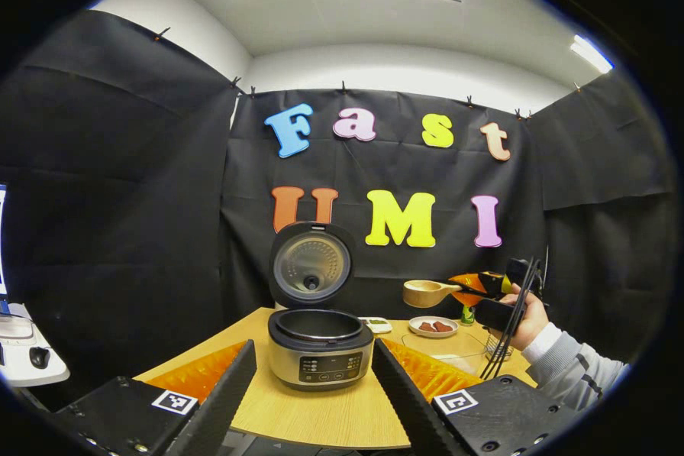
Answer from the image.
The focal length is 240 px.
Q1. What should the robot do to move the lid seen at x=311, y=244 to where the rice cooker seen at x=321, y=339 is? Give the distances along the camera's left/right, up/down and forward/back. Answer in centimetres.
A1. Right 2.5 cm, down 19.7 cm, back 17.8 cm.

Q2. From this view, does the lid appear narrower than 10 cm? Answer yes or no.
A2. No.

